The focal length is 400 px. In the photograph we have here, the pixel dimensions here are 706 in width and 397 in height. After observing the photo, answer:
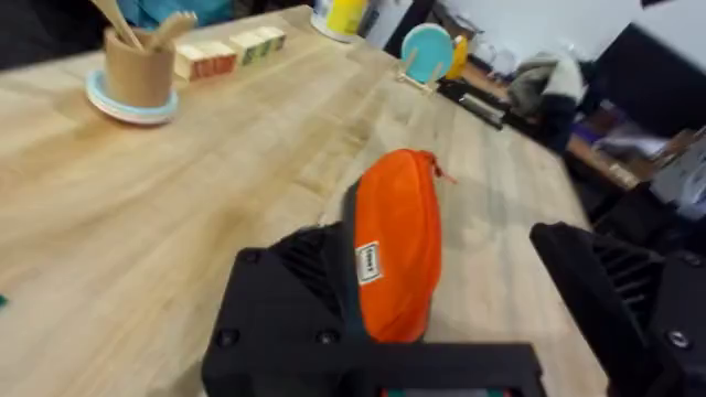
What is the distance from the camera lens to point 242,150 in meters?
0.443

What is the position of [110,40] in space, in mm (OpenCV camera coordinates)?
(-210, -143, 352)

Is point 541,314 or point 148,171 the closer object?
point 148,171

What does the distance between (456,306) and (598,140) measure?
7.115 ft

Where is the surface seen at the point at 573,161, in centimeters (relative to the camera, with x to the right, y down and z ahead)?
(110.5, -20.3, 198.9)

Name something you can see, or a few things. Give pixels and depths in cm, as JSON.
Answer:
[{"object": "bag", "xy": [398, 243], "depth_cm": 31.9}]

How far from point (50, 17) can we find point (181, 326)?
237.4cm

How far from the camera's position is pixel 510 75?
2177 mm

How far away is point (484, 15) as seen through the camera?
87.69 inches

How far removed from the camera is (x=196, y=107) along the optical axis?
0.463m

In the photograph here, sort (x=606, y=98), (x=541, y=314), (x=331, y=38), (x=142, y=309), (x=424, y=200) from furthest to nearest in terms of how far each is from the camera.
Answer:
(x=606, y=98)
(x=331, y=38)
(x=541, y=314)
(x=424, y=200)
(x=142, y=309)

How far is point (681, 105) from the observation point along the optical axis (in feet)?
6.414

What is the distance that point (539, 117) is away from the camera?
157.6cm

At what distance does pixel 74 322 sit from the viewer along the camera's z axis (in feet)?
0.784

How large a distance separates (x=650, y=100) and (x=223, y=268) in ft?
7.829

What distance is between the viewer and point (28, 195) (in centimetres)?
28.7

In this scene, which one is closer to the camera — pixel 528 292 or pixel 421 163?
pixel 421 163

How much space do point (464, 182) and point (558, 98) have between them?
3.372 ft
